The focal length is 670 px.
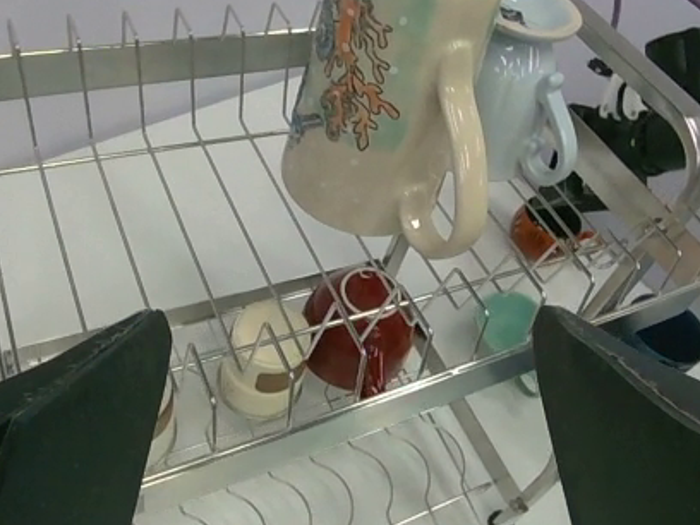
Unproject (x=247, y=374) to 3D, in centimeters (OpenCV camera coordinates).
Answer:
(-8.3, 9.1, 54.8)

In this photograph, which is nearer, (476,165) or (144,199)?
(476,165)

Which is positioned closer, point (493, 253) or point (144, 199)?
point (144, 199)

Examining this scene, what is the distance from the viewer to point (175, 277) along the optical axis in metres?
0.72

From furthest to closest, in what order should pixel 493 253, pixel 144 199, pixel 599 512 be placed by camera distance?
pixel 493 253, pixel 144 199, pixel 599 512

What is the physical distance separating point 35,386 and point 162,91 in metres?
0.81

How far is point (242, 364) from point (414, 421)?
0.675 ft

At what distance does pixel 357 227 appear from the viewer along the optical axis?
0.35 meters

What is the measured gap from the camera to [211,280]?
2.399 ft

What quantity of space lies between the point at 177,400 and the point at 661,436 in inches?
22.46

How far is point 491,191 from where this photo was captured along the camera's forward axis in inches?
36.38

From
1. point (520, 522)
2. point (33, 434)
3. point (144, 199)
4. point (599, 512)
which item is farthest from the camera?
point (144, 199)

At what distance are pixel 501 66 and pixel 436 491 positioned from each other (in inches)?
16.44

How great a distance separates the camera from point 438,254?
1.071 ft

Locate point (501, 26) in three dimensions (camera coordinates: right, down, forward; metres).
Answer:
(0.079, -0.123, 0.345)

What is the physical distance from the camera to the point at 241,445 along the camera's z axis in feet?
0.79

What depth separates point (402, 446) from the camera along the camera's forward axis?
25.58 inches

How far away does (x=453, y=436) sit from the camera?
671 mm

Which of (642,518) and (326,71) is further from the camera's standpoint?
(326,71)

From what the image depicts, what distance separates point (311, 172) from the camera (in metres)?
0.34

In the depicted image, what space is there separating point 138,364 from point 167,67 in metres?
0.30

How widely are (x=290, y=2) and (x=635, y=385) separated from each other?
0.89 meters

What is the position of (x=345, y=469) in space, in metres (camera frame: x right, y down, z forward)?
(-0.004, 0.191, 0.628)
